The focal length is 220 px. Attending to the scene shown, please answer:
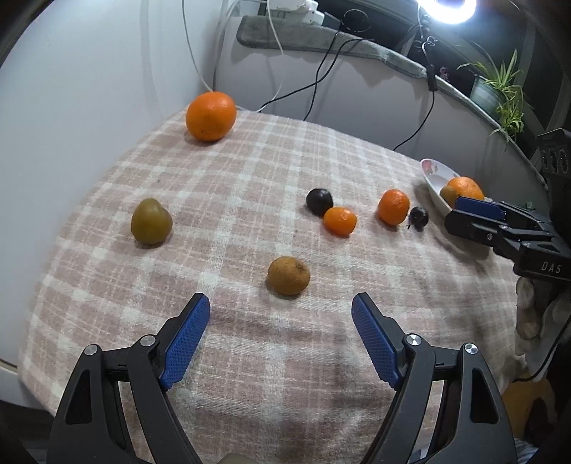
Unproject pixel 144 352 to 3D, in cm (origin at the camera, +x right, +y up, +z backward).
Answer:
(-5.1, -4.3, -6.2)

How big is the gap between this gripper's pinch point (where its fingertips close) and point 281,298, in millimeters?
11

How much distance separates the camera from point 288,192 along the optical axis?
0.690ft

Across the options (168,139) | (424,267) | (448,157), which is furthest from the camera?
(448,157)

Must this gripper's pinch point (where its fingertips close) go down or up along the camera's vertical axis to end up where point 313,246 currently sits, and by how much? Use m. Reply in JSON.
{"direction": "up", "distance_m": 0.028}

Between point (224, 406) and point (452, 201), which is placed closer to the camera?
point (224, 406)

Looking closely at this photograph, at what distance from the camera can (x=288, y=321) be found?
0.429 ft

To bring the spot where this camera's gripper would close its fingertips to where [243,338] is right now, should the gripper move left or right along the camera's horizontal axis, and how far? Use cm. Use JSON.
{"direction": "left", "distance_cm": 2.2}

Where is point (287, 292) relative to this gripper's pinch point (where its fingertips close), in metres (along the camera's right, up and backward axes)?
(0.004, 0.000, -0.006)

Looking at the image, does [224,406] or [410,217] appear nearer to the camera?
[224,406]

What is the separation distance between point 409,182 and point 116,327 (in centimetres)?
37.6

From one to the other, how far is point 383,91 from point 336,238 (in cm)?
43.5

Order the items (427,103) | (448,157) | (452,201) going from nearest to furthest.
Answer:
1. (452,201)
2. (427,103)
3. (448,157)

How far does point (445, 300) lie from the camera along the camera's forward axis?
16.0cm

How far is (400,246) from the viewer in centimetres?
19.3

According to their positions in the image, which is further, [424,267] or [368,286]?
[424,267]

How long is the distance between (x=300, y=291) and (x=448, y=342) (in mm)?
143

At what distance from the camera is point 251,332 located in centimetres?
12.2

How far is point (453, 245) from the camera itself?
0.22 m

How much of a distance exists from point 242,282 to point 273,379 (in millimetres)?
66

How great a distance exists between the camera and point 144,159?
0.21 metres

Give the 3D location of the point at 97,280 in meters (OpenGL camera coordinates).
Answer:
(-0.134, -0.031, -0.115)

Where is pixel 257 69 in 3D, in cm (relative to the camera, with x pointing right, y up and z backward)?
(-5.5, 37.8, -38.7)

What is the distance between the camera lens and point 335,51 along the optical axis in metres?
0.33

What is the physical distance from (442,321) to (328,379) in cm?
12.0

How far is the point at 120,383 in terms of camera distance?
0.265 feet

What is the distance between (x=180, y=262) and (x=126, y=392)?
0.10 m
